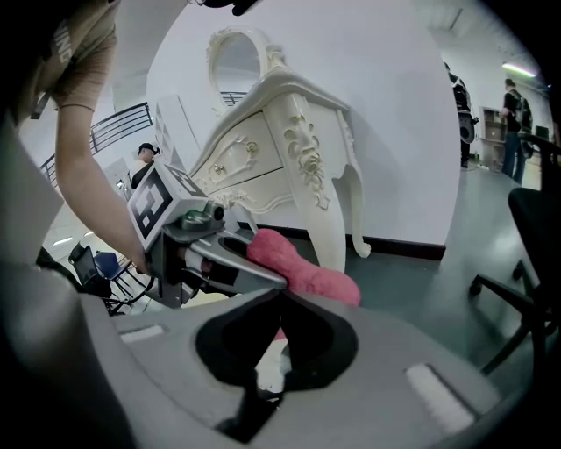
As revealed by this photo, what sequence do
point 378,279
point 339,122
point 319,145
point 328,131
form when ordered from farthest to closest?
1. point 378,279
2. point 339,122
3. point 328,131
4. point 319,145

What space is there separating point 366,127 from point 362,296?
0.75m

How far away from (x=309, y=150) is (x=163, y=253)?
24.1 centimetres

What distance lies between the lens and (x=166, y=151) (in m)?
1.38

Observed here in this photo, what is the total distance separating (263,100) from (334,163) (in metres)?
0.25

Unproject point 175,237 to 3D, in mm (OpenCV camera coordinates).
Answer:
(-93, 13, 98)

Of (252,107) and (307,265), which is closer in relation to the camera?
(307,265)

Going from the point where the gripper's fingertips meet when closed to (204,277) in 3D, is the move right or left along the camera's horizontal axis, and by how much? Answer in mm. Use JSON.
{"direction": "left", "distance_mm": 70}

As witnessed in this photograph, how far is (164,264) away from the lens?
95 millimetres

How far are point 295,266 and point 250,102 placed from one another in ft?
0.92

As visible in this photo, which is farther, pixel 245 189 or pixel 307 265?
pixel 245 189

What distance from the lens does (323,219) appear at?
0.26 metres

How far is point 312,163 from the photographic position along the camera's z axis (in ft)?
0.69

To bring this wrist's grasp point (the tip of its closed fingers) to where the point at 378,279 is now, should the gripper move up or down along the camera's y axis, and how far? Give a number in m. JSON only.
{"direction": "down", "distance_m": 0.236}

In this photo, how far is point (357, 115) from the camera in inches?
15.97

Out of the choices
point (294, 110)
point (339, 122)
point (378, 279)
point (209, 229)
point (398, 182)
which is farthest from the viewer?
point (378, 279)

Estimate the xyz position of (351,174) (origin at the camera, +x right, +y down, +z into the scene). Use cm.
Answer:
(27.4, -19.1, 47.3)

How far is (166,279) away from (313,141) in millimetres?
275

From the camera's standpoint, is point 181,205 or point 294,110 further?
point 294,110

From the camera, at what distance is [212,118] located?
90.2 cm

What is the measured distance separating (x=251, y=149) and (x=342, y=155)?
310mm

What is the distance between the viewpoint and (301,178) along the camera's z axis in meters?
0.24

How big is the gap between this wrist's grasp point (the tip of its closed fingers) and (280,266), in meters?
0.04

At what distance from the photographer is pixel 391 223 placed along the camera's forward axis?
1.824 ft

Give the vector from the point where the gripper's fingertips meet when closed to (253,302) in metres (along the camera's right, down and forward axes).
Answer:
(-0.012, 0.001, -0.026)

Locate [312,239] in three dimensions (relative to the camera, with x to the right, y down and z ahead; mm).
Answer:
(70, 41, 298)

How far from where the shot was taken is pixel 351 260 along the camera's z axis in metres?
0.71
